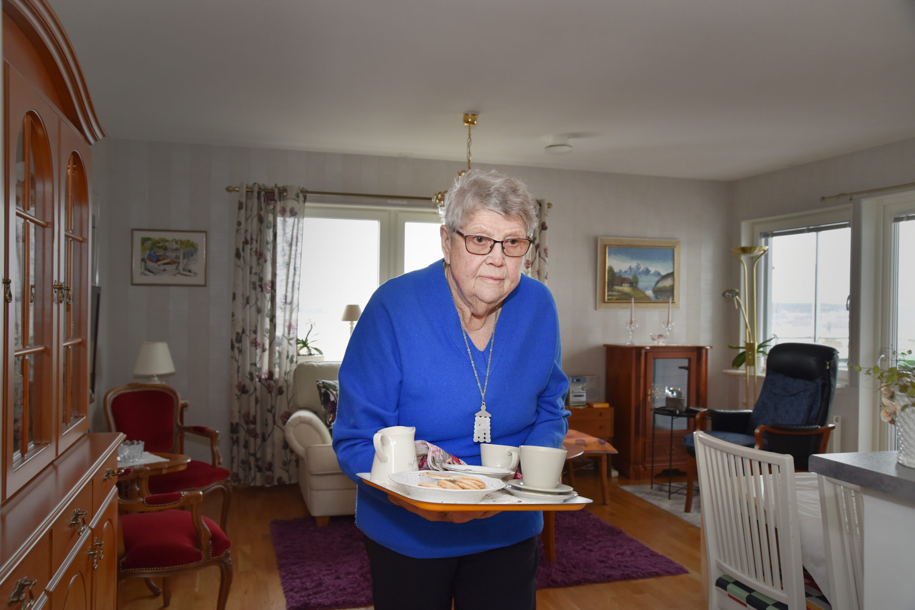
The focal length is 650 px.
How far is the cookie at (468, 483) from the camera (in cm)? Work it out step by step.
Edges: (454, 482), (484, 483)
True size: about 5.0 cm
Apparent size = sqrt((484 - 454)^2 + (483 - 482)^2) = 30 px
Distance from the camera = focal length * true size / apparent size = 650 * 5.0 / 30 = 108.3 cm
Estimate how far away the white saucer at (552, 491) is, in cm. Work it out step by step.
Edges: (507, 483), (573, 490)
True size: about 11.5 cm
Apparent size = sqrt((573 - 507)^2 + (490 - 483)^2) = 66 px
Distance from the camera = focal length * true size / apparent size = 650 * 11.5 / 66 = 113.3 cm
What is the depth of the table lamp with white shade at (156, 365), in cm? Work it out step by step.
Edges: (154, 341), (154, 383)
True size: about 26.8 cm
Apparent size = 383 - 341 = 42 px
Distance from the camera = focal length * true size / apparent size = 650 * 26.8 / 42 = 414.8 cm
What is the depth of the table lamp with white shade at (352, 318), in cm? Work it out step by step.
Edges: (355, 304), (352, 334)
True size: about 23.1 cm
Apparent size = sqrt((355 - 352)^2 + (334 - 304)^2) = 30 px
Distance from the camera = focal length * true size / apparent size = 650 * 23.1 / 30 = 500.5 cm
